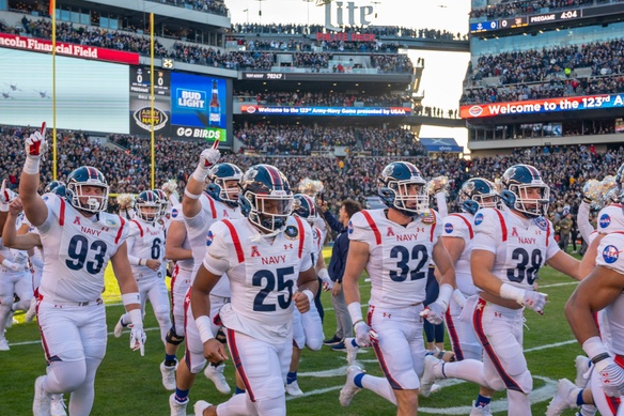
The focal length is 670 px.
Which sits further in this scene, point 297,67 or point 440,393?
point 297,67

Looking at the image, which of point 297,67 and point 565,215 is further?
point 297,67

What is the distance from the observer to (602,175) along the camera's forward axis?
3661 cm

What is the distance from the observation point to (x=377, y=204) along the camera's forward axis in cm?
3069

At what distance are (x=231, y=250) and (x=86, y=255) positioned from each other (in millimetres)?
2165

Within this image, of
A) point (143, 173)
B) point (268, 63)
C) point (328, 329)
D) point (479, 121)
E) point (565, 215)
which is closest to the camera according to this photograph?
point (328, 329)

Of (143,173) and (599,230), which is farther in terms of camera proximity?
(143,173)

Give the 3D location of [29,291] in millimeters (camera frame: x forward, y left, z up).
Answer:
(11825, 4662, -1409)

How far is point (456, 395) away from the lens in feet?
25.8

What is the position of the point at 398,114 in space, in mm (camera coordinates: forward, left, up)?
(57725, -7436, 7944)

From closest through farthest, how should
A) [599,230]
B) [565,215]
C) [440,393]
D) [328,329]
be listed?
1. [599,230]
2. [440,393]
3. [328,329]
4. [565,215]

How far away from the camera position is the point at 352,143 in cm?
5559

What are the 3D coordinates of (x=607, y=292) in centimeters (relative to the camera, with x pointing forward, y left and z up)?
(401, -184, -52)

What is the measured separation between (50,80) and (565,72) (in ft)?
103

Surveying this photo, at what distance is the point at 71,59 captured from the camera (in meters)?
42.0

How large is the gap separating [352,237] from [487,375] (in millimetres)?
1723

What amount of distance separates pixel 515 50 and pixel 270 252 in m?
46.6

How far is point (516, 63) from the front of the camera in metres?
46.4

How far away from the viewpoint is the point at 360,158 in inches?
2002

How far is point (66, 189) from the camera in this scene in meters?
7.05

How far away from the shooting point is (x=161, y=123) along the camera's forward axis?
44.2 m

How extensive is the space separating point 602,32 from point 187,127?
2858cm

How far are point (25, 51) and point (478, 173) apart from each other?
91.1 feet
